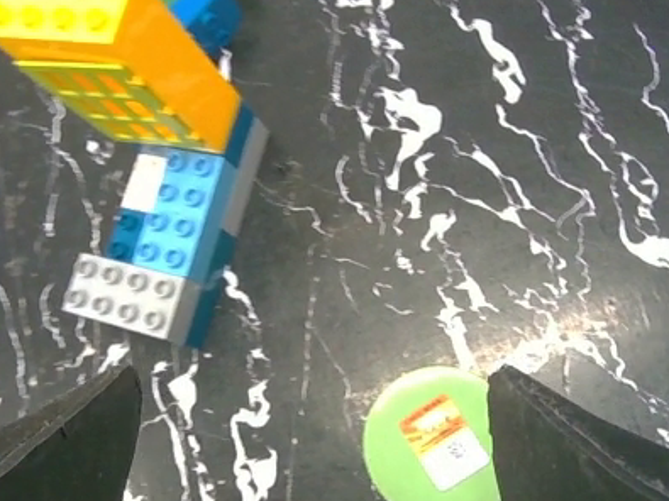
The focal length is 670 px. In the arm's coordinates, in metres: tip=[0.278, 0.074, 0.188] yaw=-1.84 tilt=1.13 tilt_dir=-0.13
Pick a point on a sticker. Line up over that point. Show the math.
Sticker: at (442, 440)
Spot straight below the gripper: (377, 408)
Error right in the image: about 0.020 m
Error up in the image: about -0.010 m
Image right, in the arm's axes = (cos(yaw), sin(yaw)) = (cos(-1.84), sin(-1.84)) = (-0.266, -0.964)
Image up, in the arm's axes = (-sin(yaw), cos(yaw)) = (0.964, -0.266)
Move = error right * image right + error up * image up = 0.020 * (-0.266, -0.964) + (-0.010) * (0.964, -0.266) = (-0.015, -0.017) m
Goal = tip + move = (0.278, 0.074) + (-0.015, -0.017) = (0.263, 0.057) m
Distance to move = sqrt((-0.015)^2 + (-0.017)^2) = 0.023 m
Lined up to begin with (within 0.02 m)? 0.023 >= 0.02, so no
